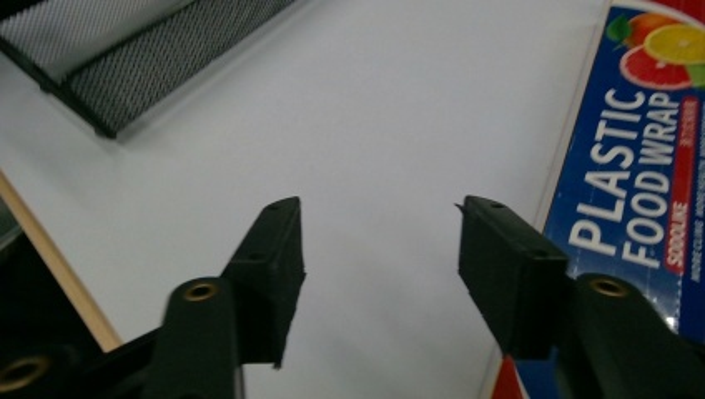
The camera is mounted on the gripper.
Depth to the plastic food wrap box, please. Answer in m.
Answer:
0.133
